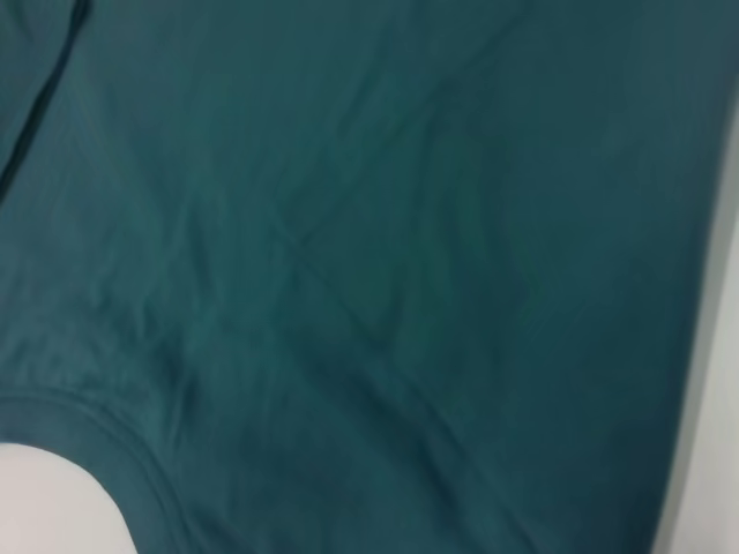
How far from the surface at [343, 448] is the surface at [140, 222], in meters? 0.160 m
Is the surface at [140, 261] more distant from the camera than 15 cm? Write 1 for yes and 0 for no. 1
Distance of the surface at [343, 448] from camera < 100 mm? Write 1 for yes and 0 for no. 0
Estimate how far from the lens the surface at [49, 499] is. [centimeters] 32.7 cm
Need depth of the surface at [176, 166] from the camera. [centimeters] 33.5 cm
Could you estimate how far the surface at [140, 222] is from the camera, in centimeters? 33.8 cm
